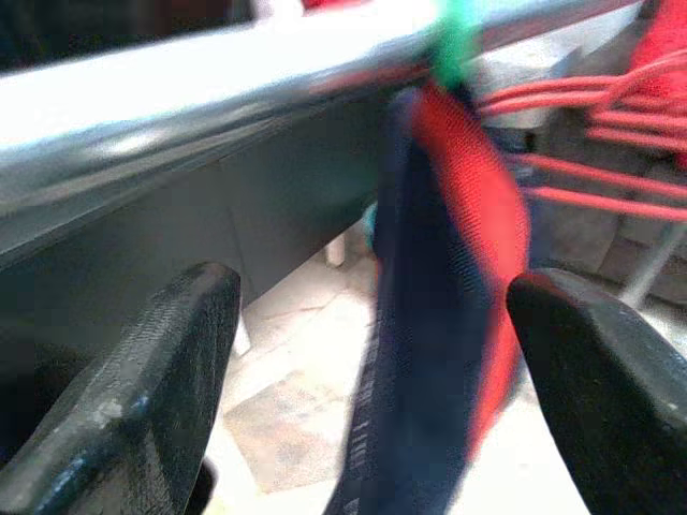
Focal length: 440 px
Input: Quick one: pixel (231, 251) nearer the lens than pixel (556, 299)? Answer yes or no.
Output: No
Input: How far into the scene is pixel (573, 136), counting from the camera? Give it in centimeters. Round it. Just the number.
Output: 88
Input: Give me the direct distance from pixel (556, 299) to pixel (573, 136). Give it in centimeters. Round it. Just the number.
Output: 94
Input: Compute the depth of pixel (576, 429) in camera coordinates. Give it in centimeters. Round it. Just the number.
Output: 7
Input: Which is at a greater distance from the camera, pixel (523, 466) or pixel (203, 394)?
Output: pixel (523, 466)
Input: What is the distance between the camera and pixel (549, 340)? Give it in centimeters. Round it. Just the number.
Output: 8
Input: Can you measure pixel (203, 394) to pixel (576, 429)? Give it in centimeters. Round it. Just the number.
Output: 6
